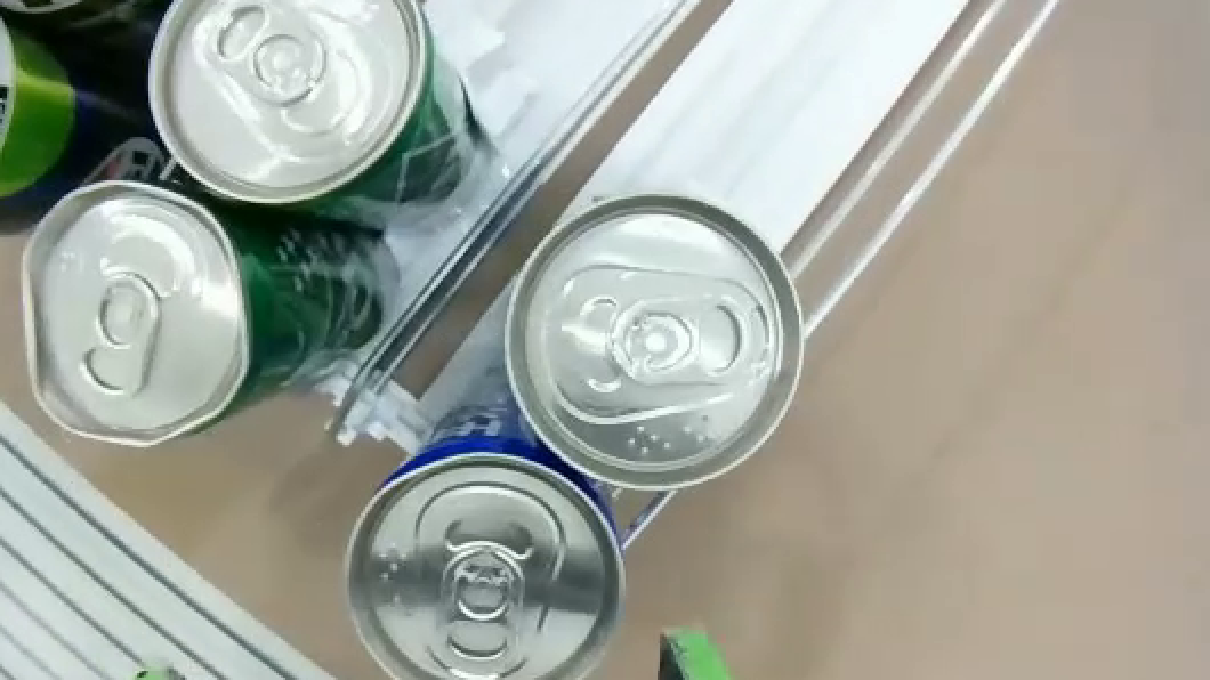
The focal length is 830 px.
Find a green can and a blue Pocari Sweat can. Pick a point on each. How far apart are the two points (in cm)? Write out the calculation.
Green can: pixel (181, 309), depth ≈ 13.9 cm
Blue Pocari Sweat can: pixel (485, 571), depth ≈ 14.6 cm
Difference across the image ≈ 7.1 cm
Depth difference = 14.6 - 13.9 = 0.7 cm
Total distance = sqrt(difference across the image^2 + depth difference^2) = sqrt(7.1^2 + 0.7^2) = 7.1 cm
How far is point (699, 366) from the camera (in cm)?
13.4
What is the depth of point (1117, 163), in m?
0.246
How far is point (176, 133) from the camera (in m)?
0.133
